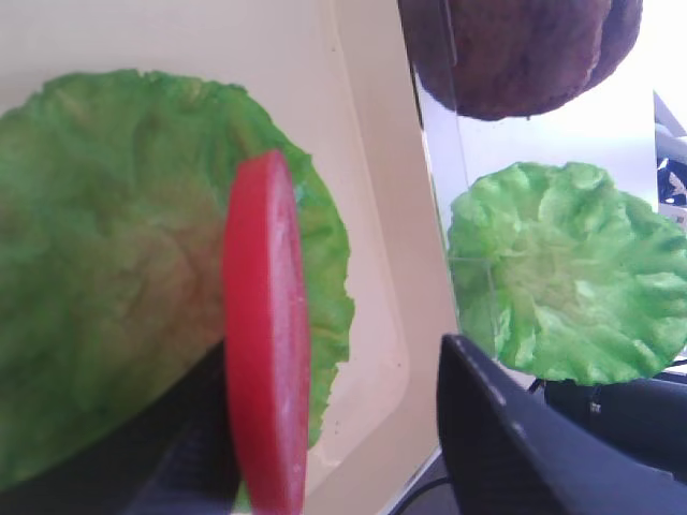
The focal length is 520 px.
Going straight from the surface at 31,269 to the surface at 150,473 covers 0.066 meters.
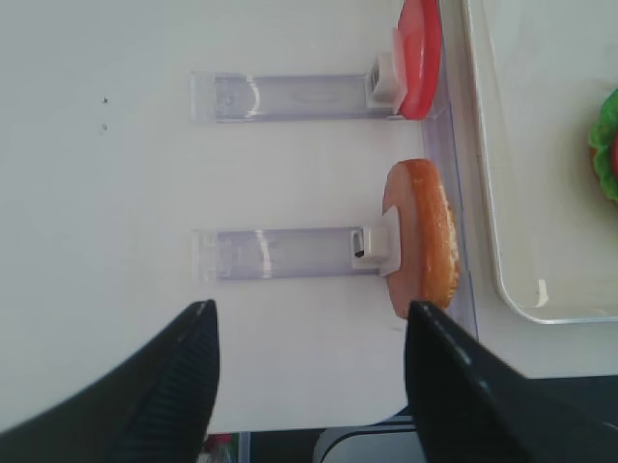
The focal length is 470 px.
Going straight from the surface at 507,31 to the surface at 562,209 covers 0.142 meters.
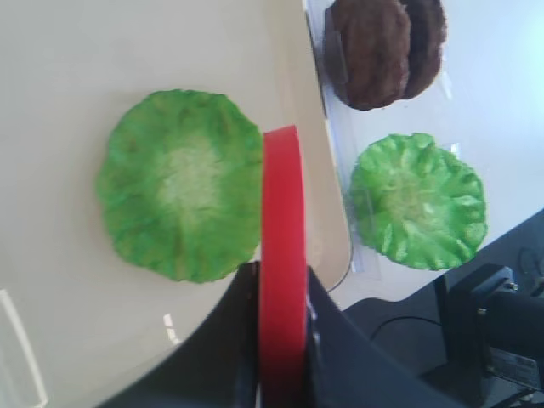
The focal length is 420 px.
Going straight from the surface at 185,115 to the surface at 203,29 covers 0.068 meters.
